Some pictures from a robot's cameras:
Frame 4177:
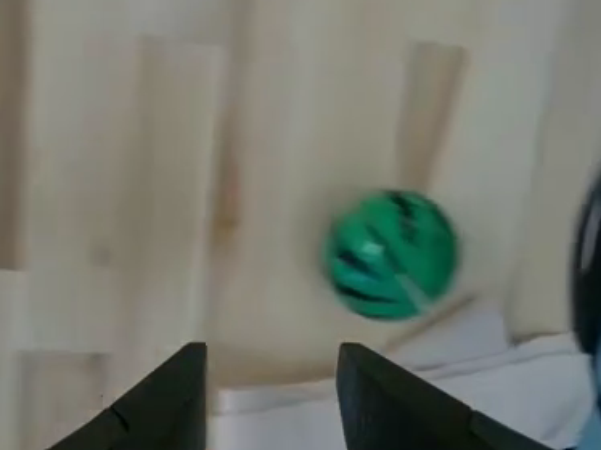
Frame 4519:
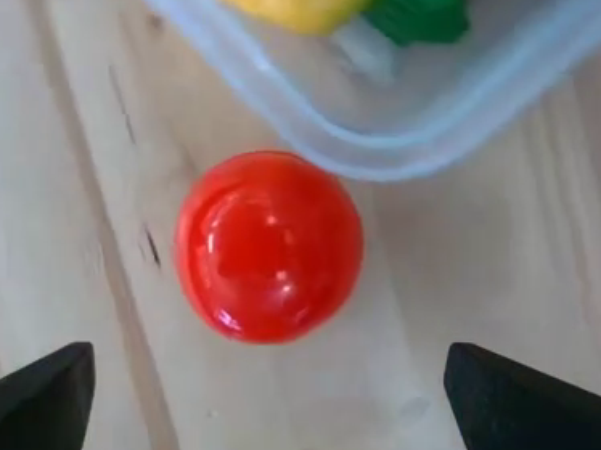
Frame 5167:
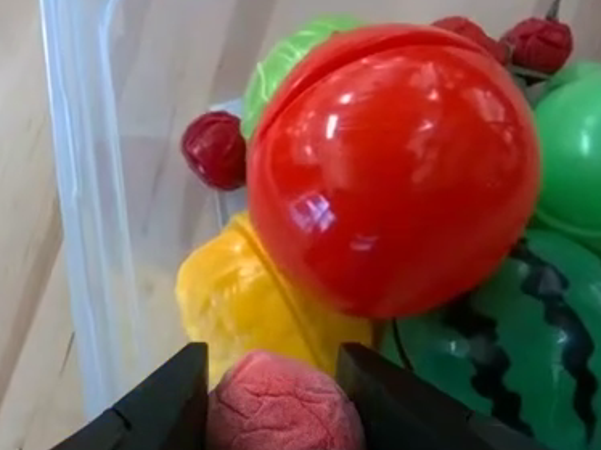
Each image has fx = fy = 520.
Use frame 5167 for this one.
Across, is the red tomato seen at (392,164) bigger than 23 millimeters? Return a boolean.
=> true
